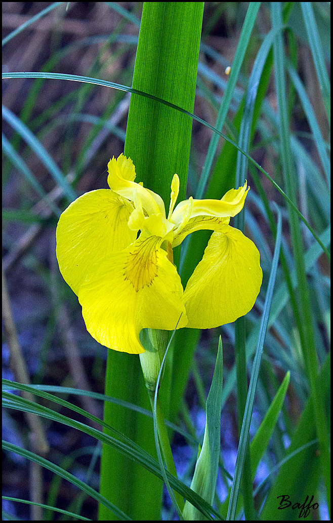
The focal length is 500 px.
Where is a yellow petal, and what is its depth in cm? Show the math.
Position in the image: (132, 296)
Edges: (97, 339), (165, 252)
Apparent size = sqrt((165 - 97)^2 + (339 - 252)^2) = 110 px
Actual size: about 4.3 cm
Distance = focal length * actual size / apparent size = 500 * 4.3 / 110 = 19.5 cm
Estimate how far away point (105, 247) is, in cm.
22.1
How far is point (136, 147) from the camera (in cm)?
22.8
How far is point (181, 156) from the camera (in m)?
0.228
